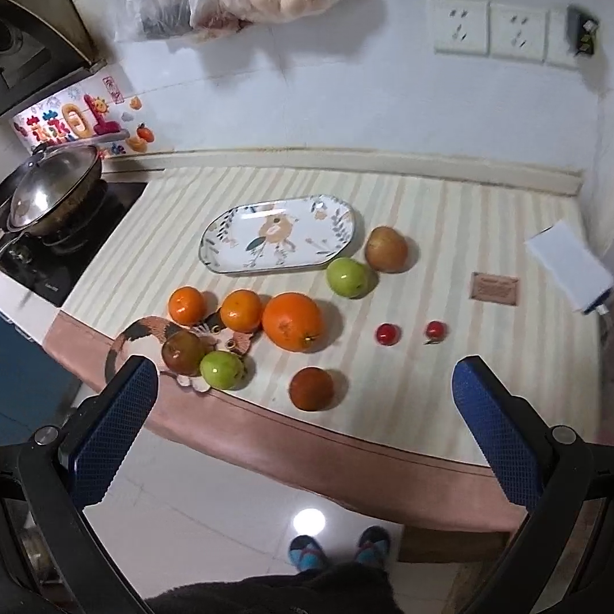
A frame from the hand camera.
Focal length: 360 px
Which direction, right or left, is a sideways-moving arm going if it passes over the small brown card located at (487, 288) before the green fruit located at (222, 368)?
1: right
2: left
2
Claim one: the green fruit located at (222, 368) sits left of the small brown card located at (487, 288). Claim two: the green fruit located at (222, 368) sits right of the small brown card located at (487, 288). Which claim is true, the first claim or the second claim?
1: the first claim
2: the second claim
1
